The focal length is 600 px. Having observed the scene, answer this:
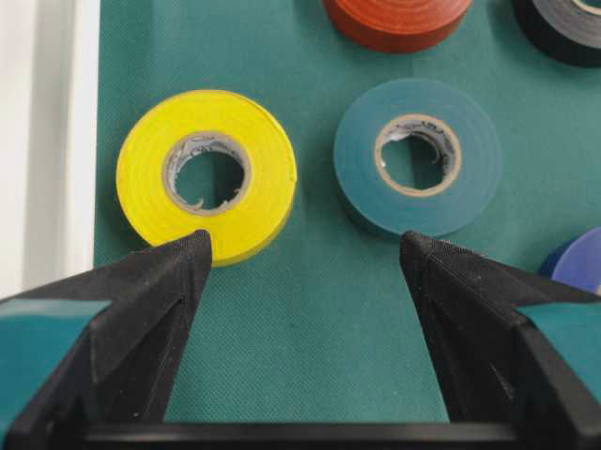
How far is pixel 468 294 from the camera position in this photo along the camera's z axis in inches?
4.64

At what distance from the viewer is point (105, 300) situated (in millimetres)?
106

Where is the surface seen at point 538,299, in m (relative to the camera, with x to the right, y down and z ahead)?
(0.044, 0.014, 0.106)

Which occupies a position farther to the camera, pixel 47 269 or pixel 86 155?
pixel 47 269

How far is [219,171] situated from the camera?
0.262 meters

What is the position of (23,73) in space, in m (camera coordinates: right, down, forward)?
(-0.121, -0.067, 0.269)

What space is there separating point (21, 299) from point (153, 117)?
0.155 m

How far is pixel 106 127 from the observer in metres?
0.266

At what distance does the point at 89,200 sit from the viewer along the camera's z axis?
0.715 ft

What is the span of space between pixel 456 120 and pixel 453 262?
13.7 cm

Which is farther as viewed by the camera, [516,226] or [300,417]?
[516,226]

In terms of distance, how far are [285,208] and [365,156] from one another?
0.134ft

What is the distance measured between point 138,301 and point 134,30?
20.1 centimetres

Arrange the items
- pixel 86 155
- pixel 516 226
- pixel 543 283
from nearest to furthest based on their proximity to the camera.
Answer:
1. pixel 543 283
2. pixel 86 155
3. pixel 516 226

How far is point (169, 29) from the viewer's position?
278 mm

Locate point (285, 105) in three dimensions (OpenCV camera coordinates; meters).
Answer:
(-0.002, -0.052, 0.272)

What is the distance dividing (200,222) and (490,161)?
12.3 cm

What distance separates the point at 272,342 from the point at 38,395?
163 millimetres

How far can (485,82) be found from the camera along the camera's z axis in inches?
10.91

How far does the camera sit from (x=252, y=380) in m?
0.243

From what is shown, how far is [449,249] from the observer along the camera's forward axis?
0.469 feet

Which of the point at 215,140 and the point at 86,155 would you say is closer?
the point at 86,155

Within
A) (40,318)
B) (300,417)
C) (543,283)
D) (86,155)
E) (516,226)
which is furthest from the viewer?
(516,226)
